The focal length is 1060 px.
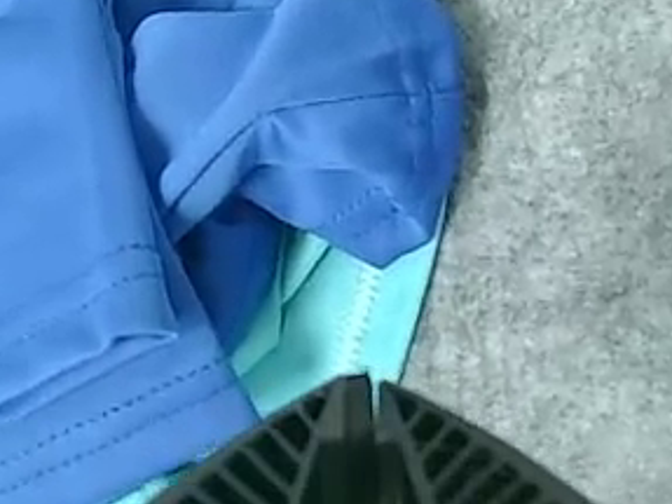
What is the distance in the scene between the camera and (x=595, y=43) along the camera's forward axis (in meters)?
0.18

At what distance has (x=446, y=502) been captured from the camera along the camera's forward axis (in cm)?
10.8

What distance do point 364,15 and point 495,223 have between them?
4.2cm

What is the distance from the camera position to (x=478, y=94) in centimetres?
18.0

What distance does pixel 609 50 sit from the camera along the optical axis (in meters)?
0.18

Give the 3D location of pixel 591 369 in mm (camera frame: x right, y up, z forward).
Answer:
(43, -20, 176)

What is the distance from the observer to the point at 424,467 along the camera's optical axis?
11.3 cm

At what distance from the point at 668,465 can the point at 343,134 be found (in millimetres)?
77

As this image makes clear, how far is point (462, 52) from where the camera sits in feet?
0.59

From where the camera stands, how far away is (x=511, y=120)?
17.9 centimetres

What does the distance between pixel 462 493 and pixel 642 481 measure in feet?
0.26

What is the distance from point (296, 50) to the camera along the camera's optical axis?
6.20 inches

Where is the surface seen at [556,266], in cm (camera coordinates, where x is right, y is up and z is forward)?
(3.7, -0.2, 17.7)

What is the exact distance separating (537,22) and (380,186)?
0.147ft

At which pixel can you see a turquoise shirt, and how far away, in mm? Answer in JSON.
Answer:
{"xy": [371, 303], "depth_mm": 179}
